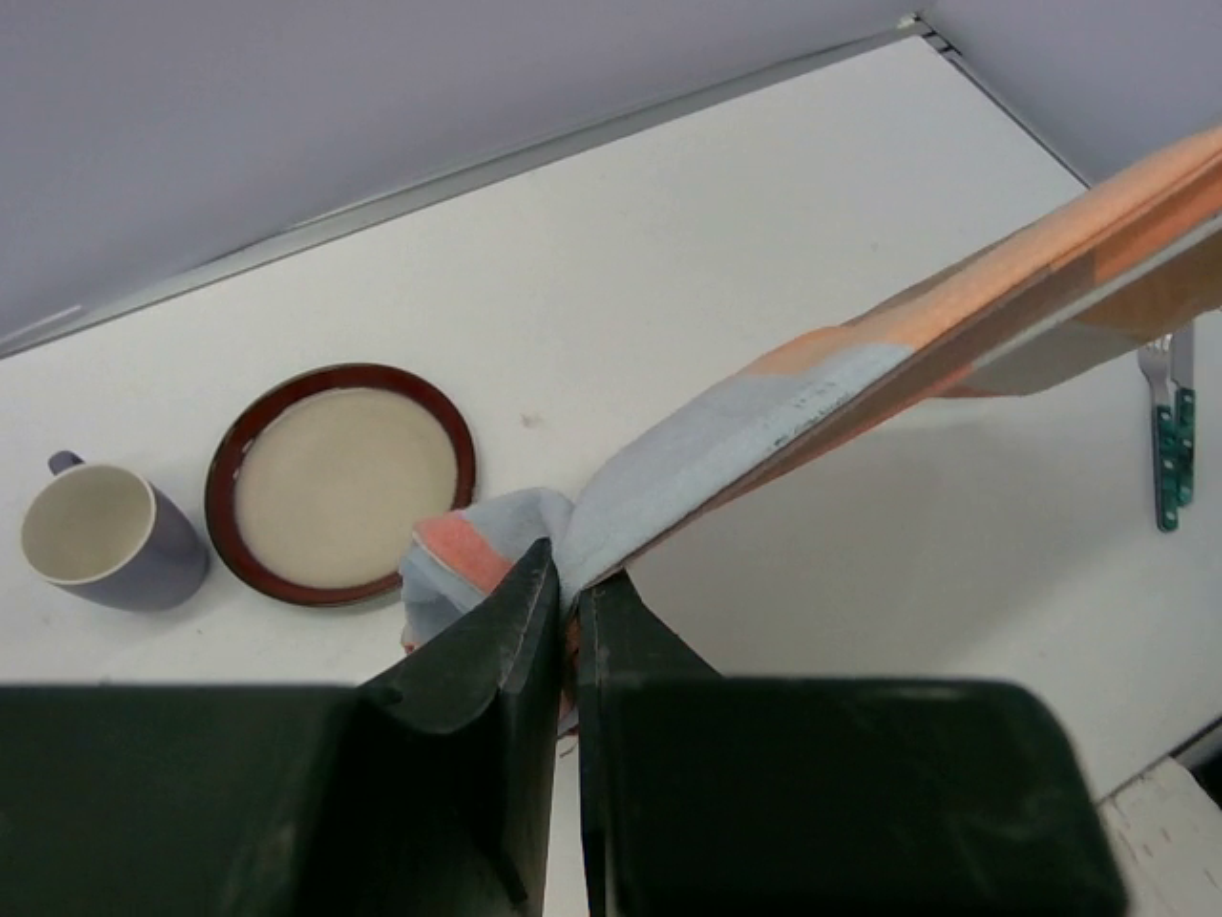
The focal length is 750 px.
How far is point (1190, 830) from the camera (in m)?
0.483
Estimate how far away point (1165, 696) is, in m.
0.523
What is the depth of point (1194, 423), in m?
0.623
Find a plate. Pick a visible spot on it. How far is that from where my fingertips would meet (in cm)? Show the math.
Where the fingertips would meet: at (574, 555), depth: about 14.9 cm
Plate: at (350, 453), depth: about 59.1 cm
Forward = object depth - fingertip depth = 59.1 - 14.9 = 44.2 cm
Right of the fingertips: about -19.4 cm
Down from the fingertips: about -3.0 cm
Straight-line distance = sqrt(forward^2 + right^2 + down^2) = sqrt(44.2^2 + (-19.4)^2 + (-3.0)^2) = 48.4 cm
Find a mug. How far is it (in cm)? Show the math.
Location: (107, 539)
Opposite edges: (90, 601), (143, 481)
Span in the image = sqrt((143 - 90)^2 + (601 - 481)^2) = 131 px
Physical span: about 8.0 cm
Distance = focal length * physical span / span in the image = 750 * 8.0 / 131 = 45.8 cm
